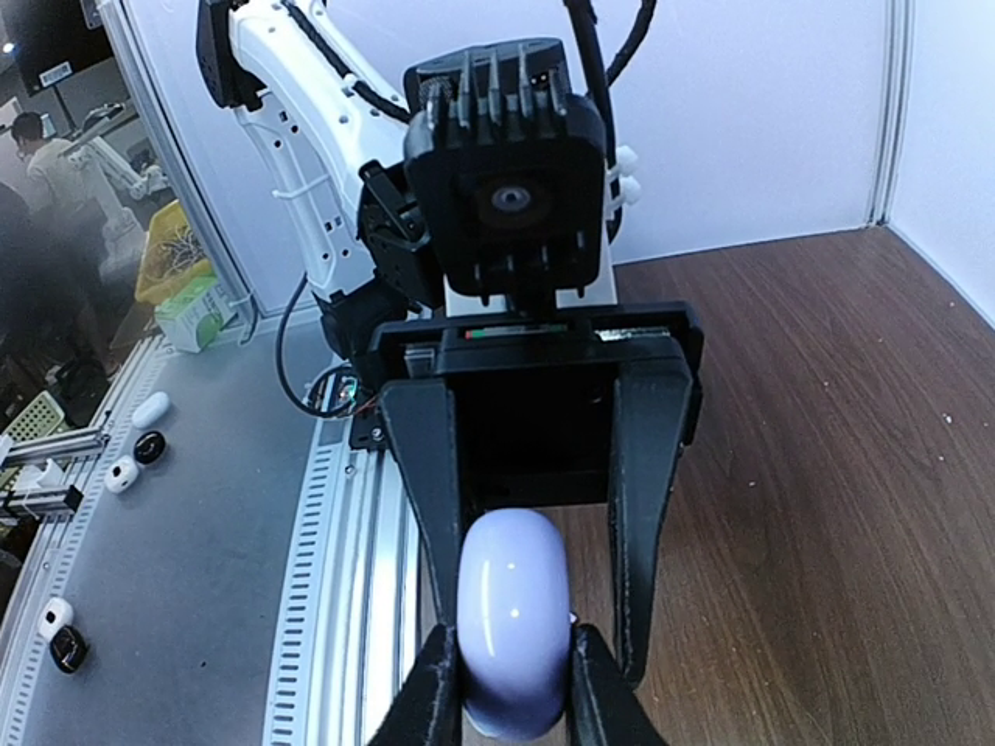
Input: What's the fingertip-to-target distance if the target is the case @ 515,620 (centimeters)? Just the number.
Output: 1.8
